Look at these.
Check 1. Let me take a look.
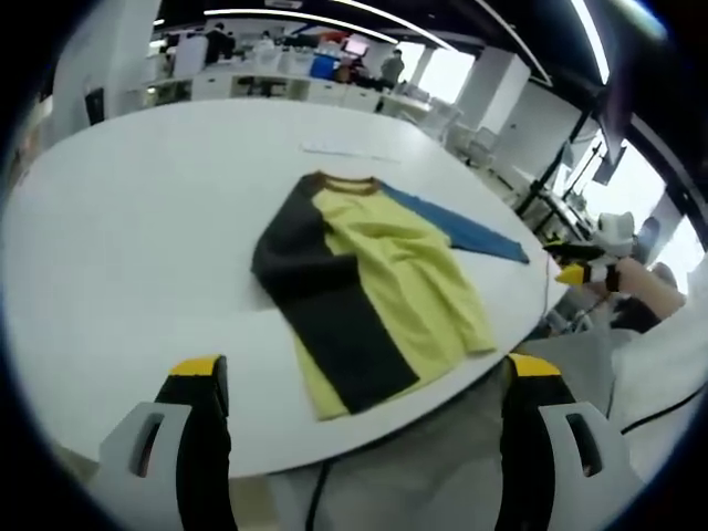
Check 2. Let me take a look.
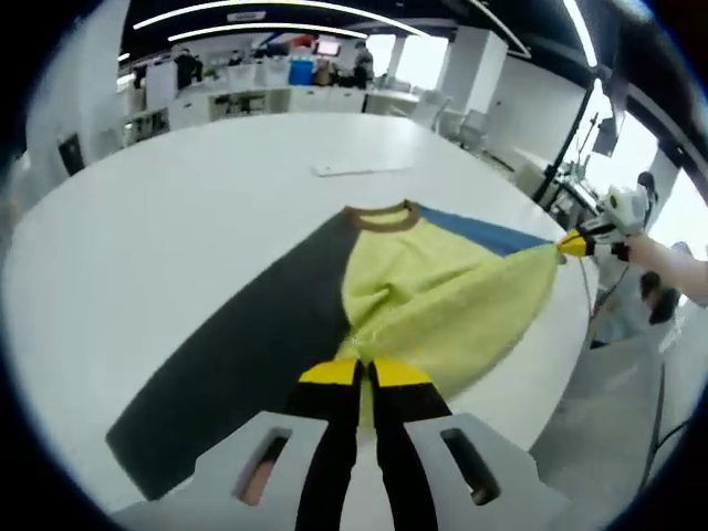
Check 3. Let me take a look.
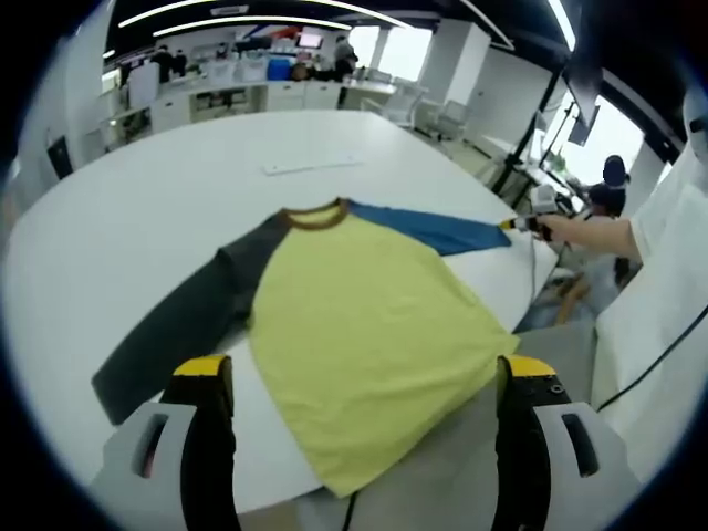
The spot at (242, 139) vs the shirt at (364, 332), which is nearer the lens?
the shirt at (364, 332)
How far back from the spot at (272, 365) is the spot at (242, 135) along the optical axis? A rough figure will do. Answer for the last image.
40 cm
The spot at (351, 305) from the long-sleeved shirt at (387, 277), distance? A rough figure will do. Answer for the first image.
6 cm
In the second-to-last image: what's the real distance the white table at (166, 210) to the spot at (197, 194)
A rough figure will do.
7 cm
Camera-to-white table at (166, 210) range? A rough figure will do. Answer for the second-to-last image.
30 cm
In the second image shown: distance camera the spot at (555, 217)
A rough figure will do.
159 cm
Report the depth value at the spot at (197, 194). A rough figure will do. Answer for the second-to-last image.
34 cm
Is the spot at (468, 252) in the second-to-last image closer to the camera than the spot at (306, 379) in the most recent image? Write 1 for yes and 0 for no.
0
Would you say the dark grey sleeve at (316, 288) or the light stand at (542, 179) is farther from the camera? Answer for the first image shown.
the light stand
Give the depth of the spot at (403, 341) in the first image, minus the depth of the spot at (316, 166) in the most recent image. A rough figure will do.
-31 cm
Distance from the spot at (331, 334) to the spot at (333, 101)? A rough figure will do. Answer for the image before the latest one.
241 cm
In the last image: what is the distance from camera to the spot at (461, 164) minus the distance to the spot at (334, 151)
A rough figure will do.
256 cm
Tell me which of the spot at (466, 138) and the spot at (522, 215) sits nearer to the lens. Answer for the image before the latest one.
the spot at (522, 215)
